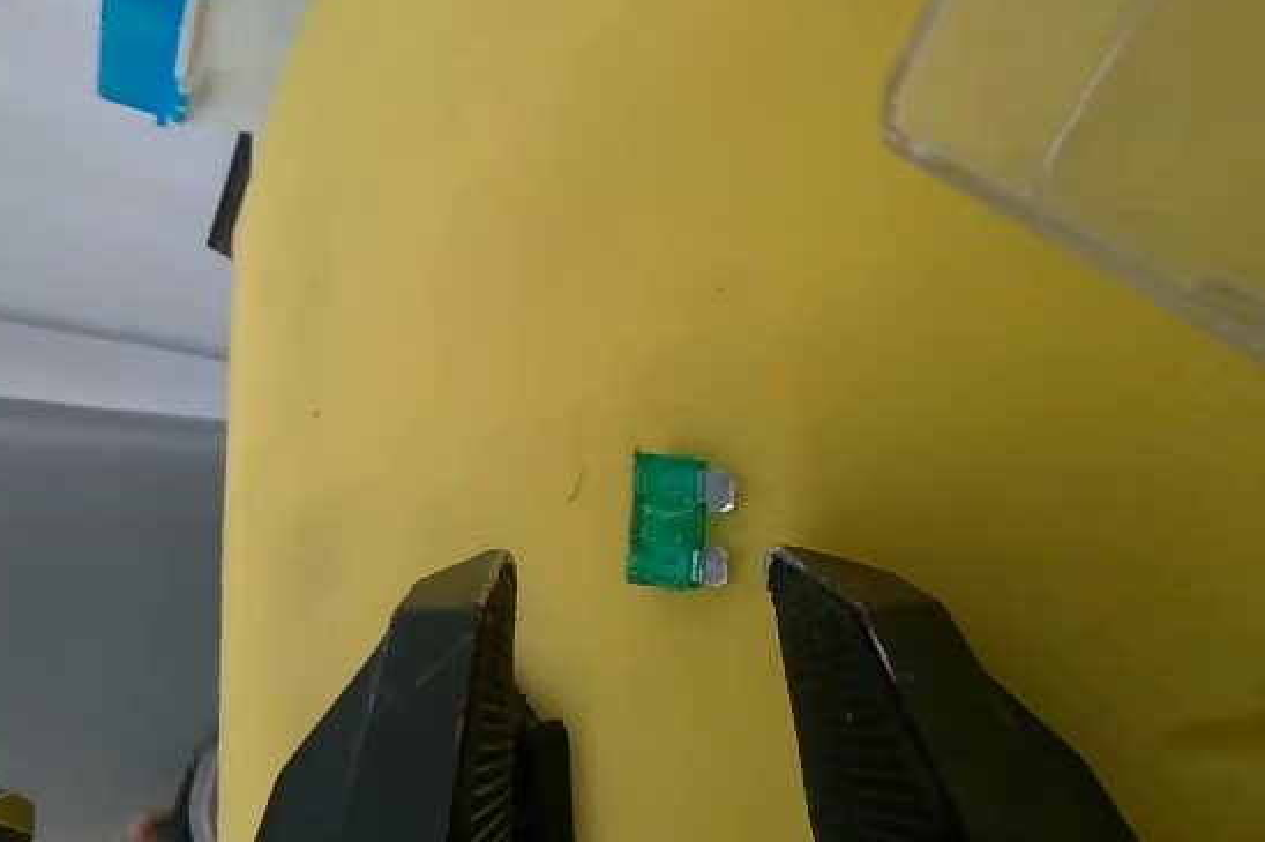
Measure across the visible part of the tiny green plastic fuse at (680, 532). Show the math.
Physical size ≈ 1.7 cm
Edge pixels: (676, 590), (686, 454)
Size in pixels = sqrt((686 - 676)^2 + (590 - 454)^2) = 136 px
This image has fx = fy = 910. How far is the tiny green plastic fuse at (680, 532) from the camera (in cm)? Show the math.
Depth = focal length * physical size / size in pixels = 910 * 1.7 / 136 = 11.4 cm
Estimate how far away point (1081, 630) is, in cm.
7.2
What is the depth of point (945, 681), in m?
0.069
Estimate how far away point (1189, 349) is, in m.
0.069
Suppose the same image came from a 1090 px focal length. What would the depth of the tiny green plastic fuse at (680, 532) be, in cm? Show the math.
Depth = focal length * physical size / size in pixels = 1090 * 1.7 / 136 = 13.6 cm
